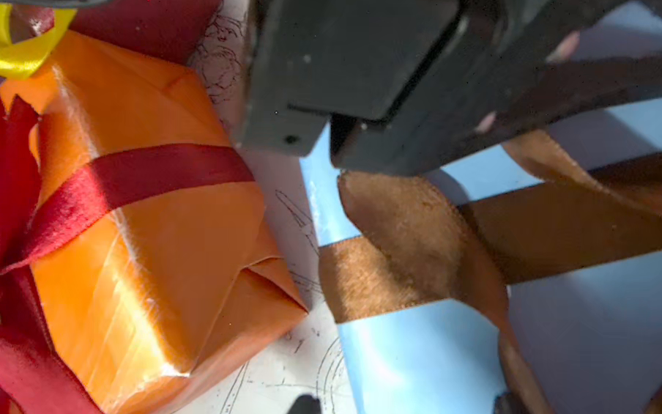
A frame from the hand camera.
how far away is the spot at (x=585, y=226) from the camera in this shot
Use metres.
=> 0.110 m
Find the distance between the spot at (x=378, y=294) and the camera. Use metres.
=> 0.134 m
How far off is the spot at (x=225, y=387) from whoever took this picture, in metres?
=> 0.261 m
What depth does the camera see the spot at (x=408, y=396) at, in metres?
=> 0.131 m
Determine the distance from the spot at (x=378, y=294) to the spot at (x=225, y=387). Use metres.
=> 0.153 m
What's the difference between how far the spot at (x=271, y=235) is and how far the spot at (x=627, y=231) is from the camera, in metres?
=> 0.128 m
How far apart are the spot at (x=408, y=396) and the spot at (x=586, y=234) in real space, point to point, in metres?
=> 0.059 m
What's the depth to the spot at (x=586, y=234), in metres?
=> 0.110 m
